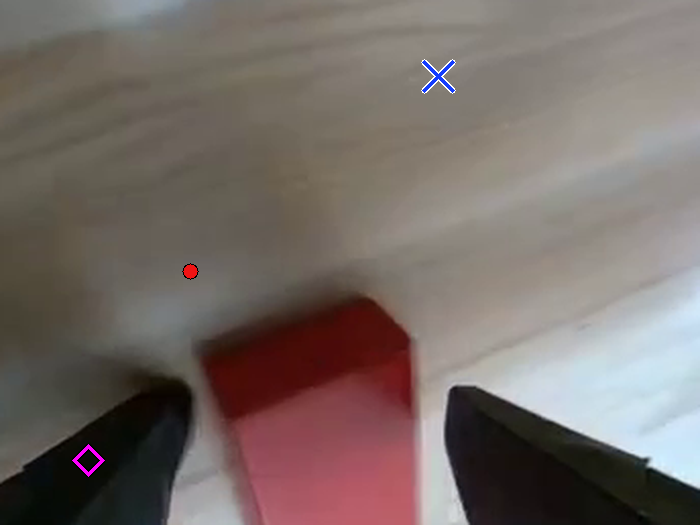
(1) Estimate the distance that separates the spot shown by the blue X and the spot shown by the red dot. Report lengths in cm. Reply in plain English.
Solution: It's about 4.7 cm.
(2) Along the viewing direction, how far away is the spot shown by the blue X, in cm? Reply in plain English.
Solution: Maybe 10.2 cm.
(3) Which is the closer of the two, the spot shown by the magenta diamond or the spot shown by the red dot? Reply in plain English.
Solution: The closer one is the spot shown by the magenta diamond.
